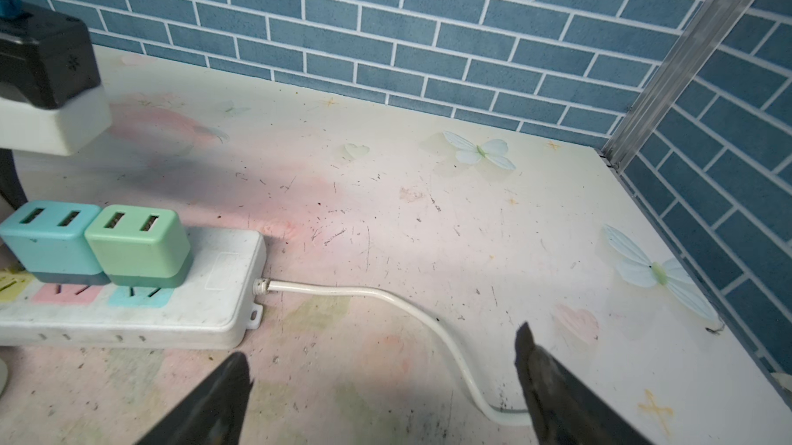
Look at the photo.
If you tore the picture into two strips with a vertical tear separating the light blue plug seen at (43, 229) from the white power strip seen at (210, 311), which strip would the white power strip seen at (210, 311) be on, the left or right strip?
Right
Going straight to the light blue plug seen at (43, 229) from the white power strip seen at (210, 311), does the wrist move toward the image's left or right side?
Left
Does the right side of the frame lie nearer to the teal plug seen at (137, 238) than the left side does?
No
